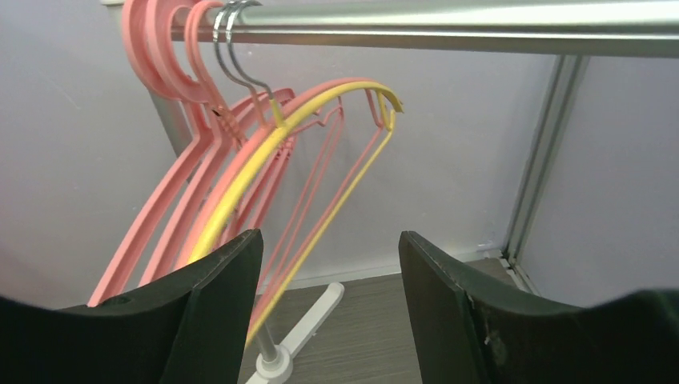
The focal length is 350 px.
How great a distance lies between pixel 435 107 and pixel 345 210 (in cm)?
23.9

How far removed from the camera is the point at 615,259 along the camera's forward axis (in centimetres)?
47.8

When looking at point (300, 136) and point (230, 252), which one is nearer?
point (230, 252)

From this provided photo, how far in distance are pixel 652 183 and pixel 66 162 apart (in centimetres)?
80.4

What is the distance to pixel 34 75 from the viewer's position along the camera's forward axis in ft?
1.489

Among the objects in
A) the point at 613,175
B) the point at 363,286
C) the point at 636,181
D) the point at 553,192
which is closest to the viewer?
the point at 636,181

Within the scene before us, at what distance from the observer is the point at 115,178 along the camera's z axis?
55.5 centimetres

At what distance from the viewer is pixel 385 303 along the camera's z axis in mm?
658

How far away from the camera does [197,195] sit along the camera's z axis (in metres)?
0.252

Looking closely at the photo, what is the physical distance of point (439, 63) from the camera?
49.7 cm

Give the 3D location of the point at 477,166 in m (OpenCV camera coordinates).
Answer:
(0.254, -0.053, 0.616)

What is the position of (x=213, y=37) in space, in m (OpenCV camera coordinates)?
(-0.075, -0.098, 0.213)

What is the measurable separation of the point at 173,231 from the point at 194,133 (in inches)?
3.73

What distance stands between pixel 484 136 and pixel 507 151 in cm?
5.9

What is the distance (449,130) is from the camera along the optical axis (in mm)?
565

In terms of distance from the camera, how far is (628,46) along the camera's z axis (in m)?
0.117

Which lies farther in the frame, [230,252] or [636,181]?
[636,181]

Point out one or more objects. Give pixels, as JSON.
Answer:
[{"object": "yellow hanger", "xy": [265, 153]}]
